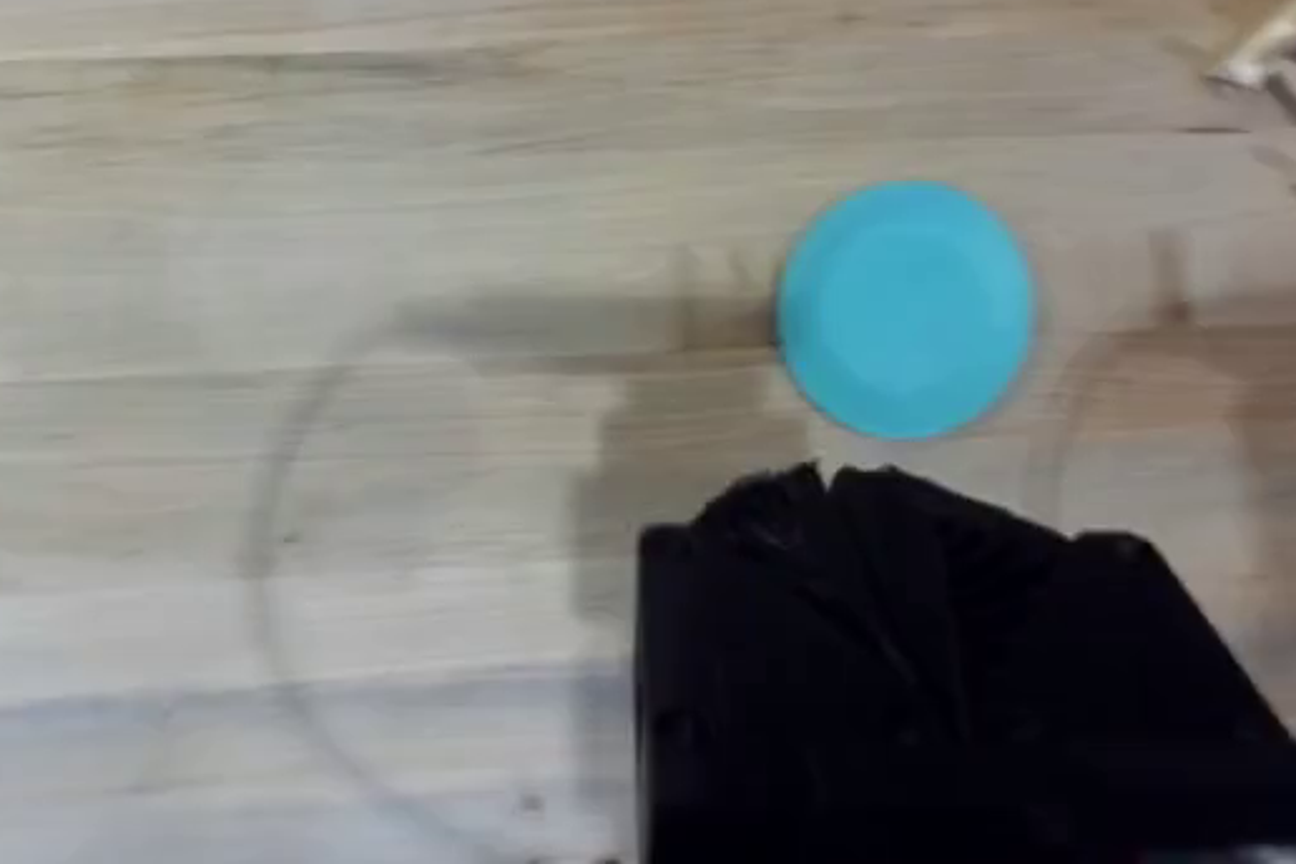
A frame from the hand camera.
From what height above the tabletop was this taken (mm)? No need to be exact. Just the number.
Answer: 413
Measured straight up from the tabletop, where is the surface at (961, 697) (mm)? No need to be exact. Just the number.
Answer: 311
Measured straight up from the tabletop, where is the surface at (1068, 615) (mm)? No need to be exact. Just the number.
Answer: 300
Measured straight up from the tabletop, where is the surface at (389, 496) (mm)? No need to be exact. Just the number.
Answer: 0
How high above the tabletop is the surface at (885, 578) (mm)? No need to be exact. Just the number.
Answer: 288
